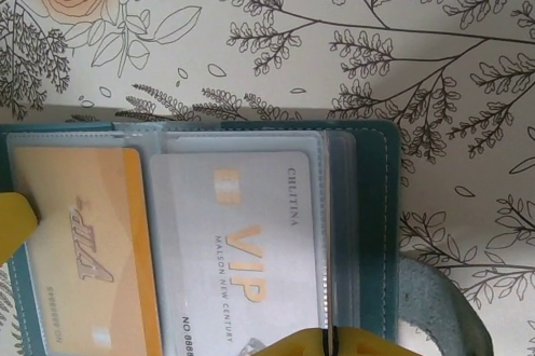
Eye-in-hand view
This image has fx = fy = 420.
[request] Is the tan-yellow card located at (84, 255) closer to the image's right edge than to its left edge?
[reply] No
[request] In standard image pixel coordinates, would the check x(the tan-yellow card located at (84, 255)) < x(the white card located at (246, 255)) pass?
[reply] Yes
